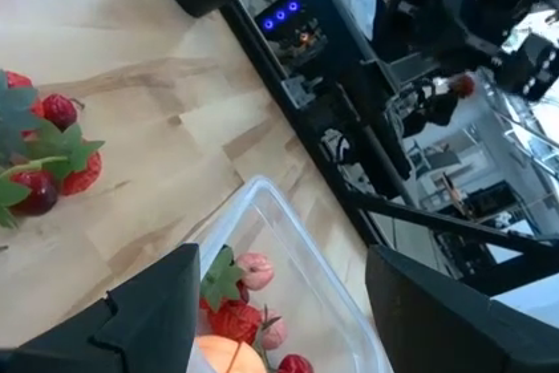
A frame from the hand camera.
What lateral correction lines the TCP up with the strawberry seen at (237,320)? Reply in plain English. Looks like 15 millimetres to the left.
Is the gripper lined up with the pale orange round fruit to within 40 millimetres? no
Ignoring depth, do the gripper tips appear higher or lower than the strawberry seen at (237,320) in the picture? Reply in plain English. The gripper tips are higher in the picture.
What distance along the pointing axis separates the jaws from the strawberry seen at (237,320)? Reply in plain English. That'd be 127 millimetres.
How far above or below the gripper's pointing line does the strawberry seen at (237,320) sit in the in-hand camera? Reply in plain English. Just 112 millimetres down.
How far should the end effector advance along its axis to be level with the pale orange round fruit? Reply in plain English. About 74 millimetres, forward only.
